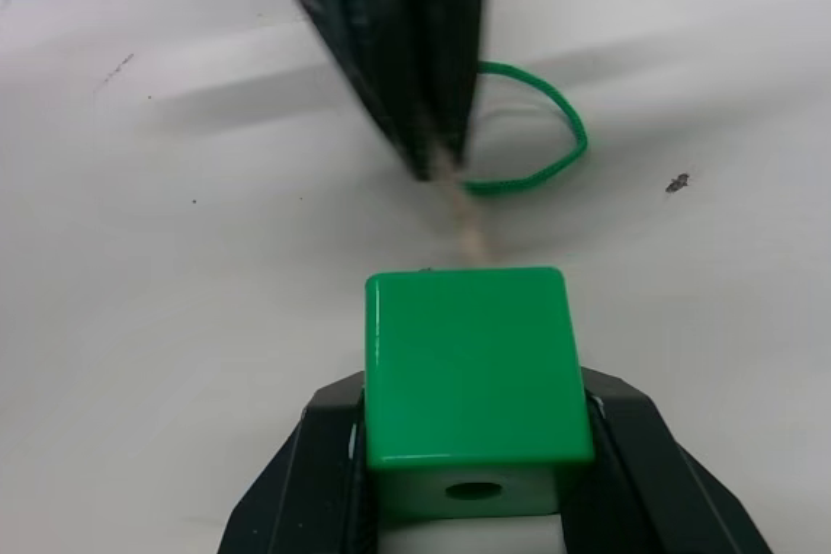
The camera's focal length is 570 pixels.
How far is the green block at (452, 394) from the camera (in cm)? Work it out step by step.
Real span: about 2.6 cm
Edge pixels: (364, 399), (583, 387)
Span in pixels = sqrt((583 - 364)^2 + (399 - 387)^2) = 219 px
Depth = focal length * real span / span in pixels = 570 * 2.6 / 219 = 6.8 cm
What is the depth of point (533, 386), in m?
0.068
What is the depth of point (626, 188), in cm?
12.2
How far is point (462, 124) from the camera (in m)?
0.095
